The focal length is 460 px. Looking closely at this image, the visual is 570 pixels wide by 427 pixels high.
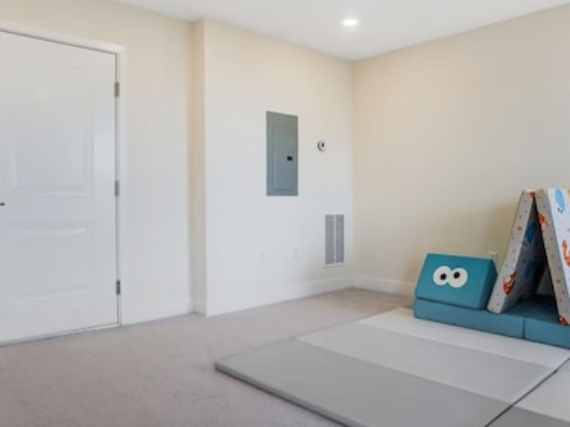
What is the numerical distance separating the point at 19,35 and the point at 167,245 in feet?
6.13

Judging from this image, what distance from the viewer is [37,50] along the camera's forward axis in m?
3.37

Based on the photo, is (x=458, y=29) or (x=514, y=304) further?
(x=458, y=29)

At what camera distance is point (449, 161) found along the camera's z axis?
435 cm

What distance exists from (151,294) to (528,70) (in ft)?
12.1

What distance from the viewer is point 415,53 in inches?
180

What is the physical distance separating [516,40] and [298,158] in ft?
7.41

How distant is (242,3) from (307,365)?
9.07 ft

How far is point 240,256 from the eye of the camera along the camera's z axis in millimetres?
4277

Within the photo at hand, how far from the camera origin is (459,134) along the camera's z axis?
426 cm

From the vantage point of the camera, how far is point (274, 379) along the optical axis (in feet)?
8.26

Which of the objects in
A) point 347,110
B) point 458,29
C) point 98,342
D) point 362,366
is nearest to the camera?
point 362,366

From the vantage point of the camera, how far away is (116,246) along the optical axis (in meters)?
3.73

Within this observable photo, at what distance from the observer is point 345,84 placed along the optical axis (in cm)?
516

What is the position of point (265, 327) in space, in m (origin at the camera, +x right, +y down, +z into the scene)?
(-0.14, 0.87, 3.61)

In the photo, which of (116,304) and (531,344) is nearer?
(531,344)

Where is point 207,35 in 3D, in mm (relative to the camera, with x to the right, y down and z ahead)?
(-658, -1534, 3997)

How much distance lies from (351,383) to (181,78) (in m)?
2.92

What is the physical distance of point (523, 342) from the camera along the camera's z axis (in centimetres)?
304

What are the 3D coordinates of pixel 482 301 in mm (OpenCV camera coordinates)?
(1485, 658, 3404)

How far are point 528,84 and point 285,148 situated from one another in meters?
2.27

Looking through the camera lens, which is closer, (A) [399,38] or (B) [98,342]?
(B) [98,342]

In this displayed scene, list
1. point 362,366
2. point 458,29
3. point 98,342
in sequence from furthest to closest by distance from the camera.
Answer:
1. point 458,29
2. point 98,342
3. point 362,366
